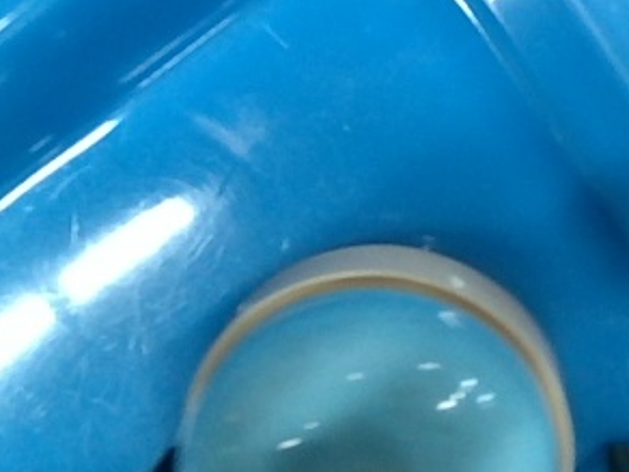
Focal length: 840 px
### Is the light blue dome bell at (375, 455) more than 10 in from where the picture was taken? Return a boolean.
False

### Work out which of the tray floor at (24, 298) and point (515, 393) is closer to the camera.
Point (515, 393).

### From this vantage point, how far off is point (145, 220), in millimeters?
Approximately 151 mm.

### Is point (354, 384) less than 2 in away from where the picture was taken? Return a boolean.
False

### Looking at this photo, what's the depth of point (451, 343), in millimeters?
Approximately 120 mm.

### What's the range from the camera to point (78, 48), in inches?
Approximately 4.9 in.

